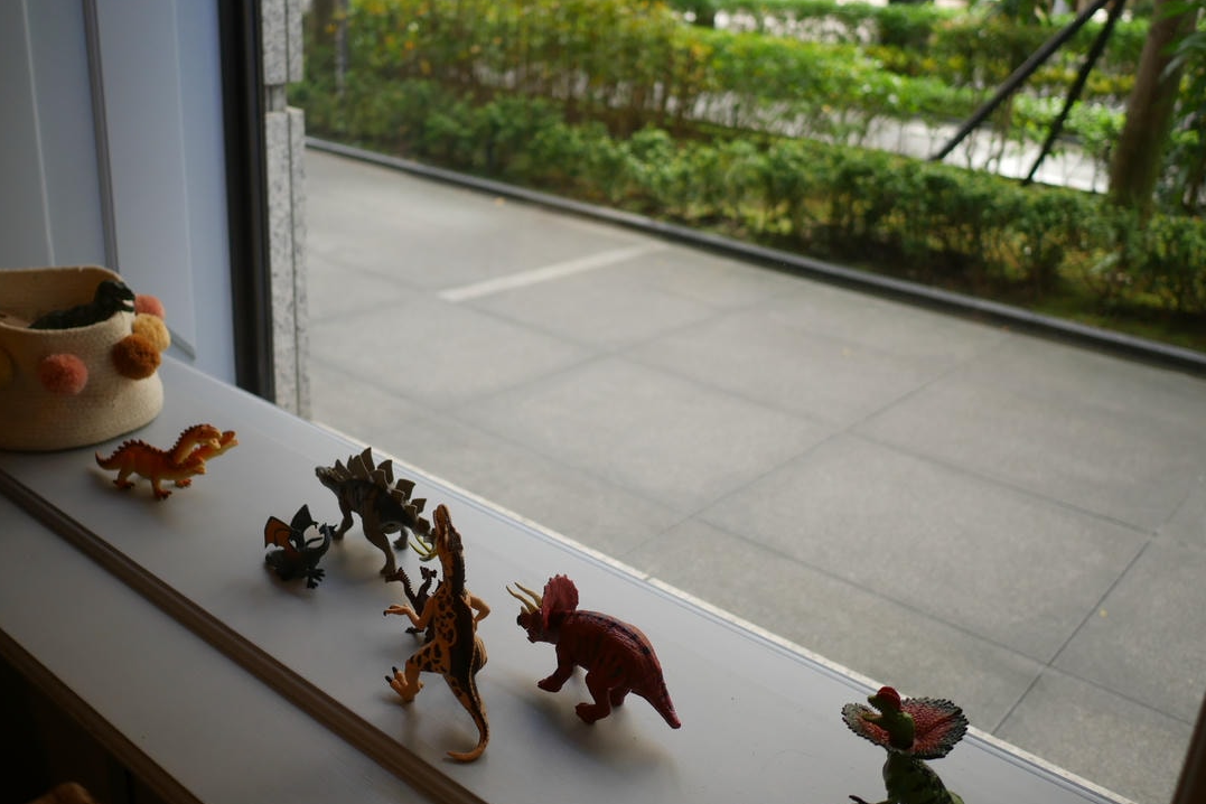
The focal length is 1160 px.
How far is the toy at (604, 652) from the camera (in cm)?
85.2
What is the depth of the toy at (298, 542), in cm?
100.7
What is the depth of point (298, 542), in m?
0.982
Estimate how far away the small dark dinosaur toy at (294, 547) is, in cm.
100.7
